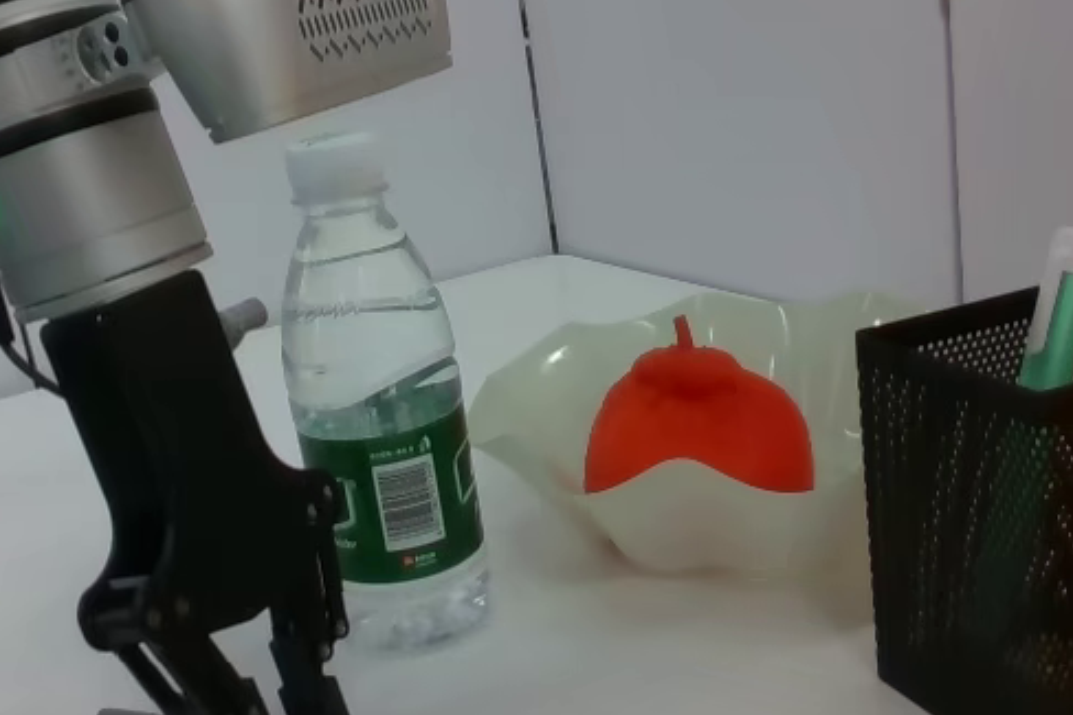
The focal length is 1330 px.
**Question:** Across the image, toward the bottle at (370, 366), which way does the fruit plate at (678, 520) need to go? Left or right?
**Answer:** left

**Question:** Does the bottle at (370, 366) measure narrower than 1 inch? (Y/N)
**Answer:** N

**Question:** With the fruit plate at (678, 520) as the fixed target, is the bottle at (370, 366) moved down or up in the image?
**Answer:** down

